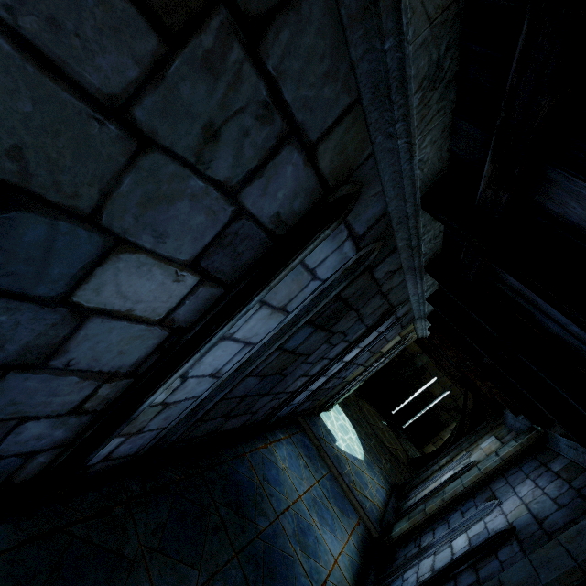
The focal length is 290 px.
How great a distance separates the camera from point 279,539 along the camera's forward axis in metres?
4.30

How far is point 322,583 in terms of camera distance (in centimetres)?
433

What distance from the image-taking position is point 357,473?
26.3 ft

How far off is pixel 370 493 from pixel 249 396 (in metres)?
6.03

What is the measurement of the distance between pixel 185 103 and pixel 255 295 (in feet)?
4.60

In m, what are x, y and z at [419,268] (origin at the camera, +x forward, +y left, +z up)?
(3.91, -1.69, 0.32)

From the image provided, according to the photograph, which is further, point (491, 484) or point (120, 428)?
point (491, 484)

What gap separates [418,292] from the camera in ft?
16.2

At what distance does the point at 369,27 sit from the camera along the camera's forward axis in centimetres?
123

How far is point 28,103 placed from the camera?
854 mm

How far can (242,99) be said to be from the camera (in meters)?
1.18

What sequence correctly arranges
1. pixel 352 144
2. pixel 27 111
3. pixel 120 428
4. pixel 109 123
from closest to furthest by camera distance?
1. pixel 27 111
2. pixel 109 123
3. pixel 352 144
4. pixel 120 428

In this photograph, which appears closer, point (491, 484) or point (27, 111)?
point (27, 111)

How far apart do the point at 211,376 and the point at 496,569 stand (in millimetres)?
4047

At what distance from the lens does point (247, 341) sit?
277cm

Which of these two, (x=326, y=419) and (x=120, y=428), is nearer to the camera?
(x=120, y=428)

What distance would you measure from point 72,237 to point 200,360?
60.9 inches

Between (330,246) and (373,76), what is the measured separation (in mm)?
1183

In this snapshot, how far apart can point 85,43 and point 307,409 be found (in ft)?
25.4

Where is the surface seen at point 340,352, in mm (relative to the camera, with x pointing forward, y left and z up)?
(5156, -830, -1039)

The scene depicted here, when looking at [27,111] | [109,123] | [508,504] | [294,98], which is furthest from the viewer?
[508,504]

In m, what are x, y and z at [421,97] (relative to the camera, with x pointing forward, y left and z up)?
(1.54, -0.68, 1.03)

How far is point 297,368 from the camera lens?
4.37 metres
